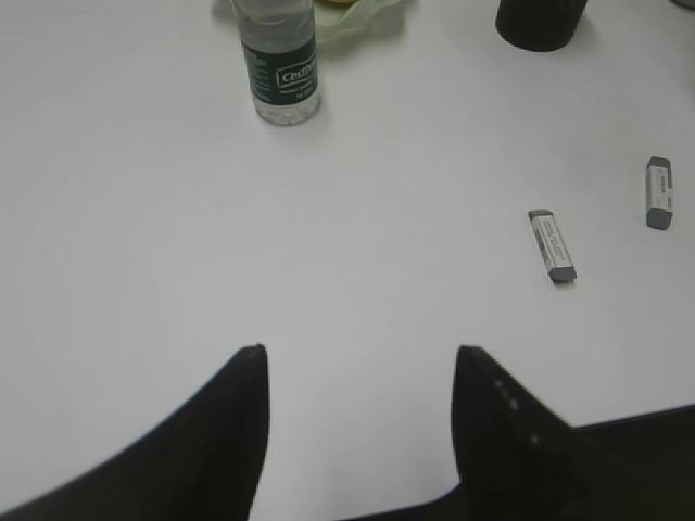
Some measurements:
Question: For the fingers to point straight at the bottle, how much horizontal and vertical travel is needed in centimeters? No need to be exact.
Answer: left by 6, up by 6

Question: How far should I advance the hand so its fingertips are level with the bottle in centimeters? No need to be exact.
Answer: 33

